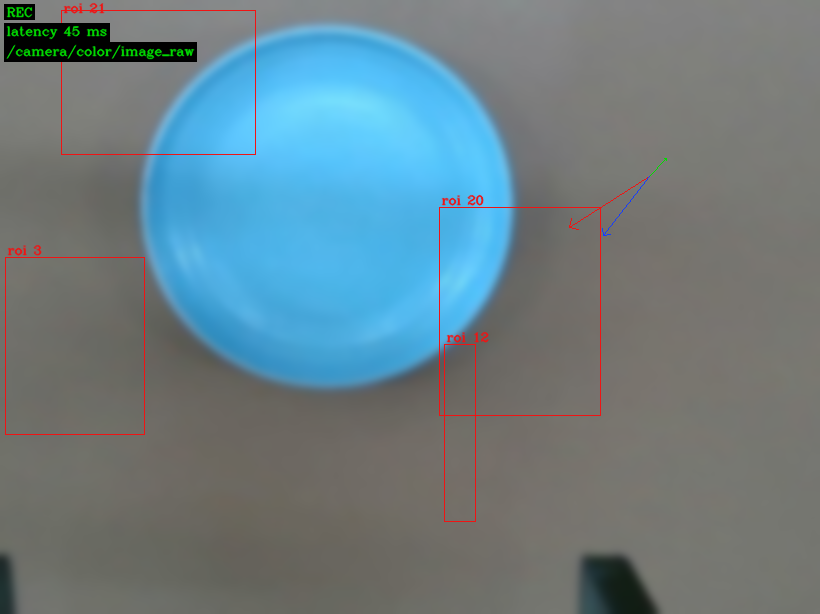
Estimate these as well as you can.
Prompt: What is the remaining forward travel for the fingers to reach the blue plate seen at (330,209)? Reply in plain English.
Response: The approach depth from the fingertips to the blue plate seen at (330,209) is about 372 millimeters.

